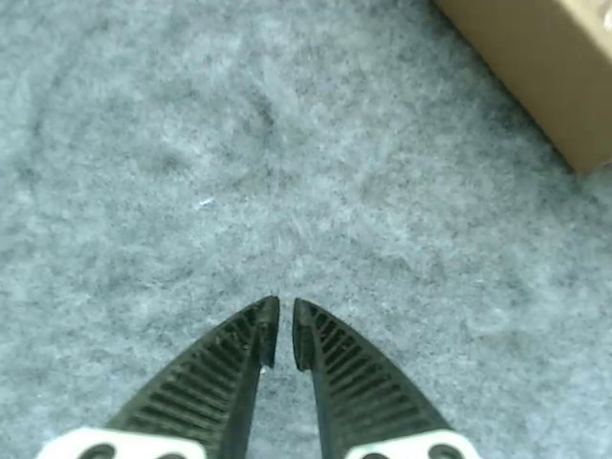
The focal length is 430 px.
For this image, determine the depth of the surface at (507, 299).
138 mm
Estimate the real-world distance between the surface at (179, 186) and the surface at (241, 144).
26 mm
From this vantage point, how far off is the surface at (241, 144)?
150 mm
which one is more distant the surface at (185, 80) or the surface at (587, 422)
The surface at (185, 80)
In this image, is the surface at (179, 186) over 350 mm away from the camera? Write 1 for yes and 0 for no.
0
